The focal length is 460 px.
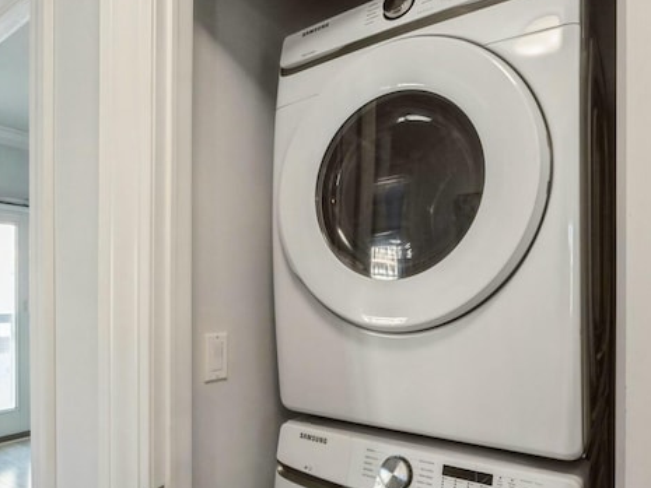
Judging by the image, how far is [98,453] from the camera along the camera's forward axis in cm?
86

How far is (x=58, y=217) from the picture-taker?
970mm

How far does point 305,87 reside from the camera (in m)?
0.99

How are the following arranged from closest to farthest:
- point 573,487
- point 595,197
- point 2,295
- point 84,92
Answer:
point 573,487, point 595,197, point 84,92, point 2,295

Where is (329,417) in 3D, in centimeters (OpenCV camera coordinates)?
(1, 35, 93)

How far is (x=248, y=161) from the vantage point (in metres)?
1.11

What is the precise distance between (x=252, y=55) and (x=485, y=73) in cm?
63

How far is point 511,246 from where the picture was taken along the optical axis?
692mm

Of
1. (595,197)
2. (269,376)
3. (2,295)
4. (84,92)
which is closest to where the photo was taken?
(595,197)

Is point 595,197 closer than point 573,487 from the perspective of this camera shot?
No

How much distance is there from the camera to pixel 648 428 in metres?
0.41

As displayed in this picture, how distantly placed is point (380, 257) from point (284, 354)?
0.30m

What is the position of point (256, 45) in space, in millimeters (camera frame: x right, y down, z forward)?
(-168, -491, 1166)

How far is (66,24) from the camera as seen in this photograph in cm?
98

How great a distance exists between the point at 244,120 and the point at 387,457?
2.61 feet

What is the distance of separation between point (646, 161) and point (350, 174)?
23.2 inches

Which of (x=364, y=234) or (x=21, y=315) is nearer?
(x=364, y=234)

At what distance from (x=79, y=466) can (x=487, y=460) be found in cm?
77

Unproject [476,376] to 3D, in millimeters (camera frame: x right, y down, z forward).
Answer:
(247, 217, 737)

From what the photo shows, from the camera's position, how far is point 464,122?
2.61ft

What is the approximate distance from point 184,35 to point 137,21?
0.08m

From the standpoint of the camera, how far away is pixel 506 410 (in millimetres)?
707

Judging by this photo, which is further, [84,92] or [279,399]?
[279,399]
